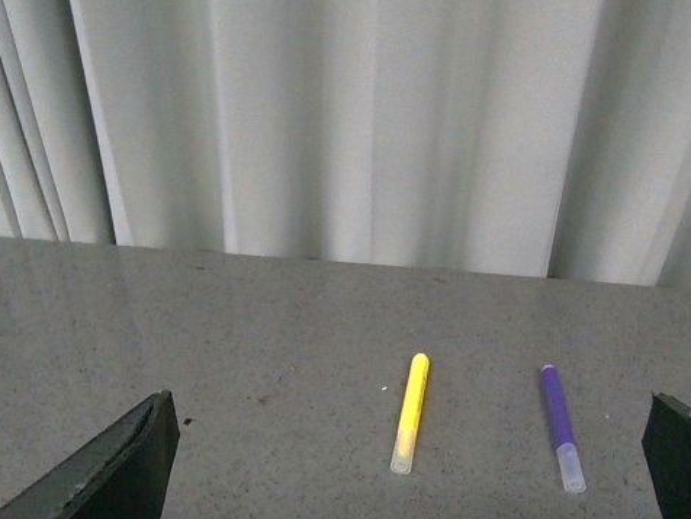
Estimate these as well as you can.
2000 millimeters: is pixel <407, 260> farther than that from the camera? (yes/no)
No
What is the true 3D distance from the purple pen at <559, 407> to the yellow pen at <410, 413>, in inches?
~5.0 inches
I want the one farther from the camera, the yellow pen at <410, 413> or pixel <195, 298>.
Pixel <195, 298>
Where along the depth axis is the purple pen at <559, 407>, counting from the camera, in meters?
~0.474 meters
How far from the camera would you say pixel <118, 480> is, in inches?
~3.1 inches
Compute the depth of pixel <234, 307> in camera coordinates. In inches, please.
~24.1 inches
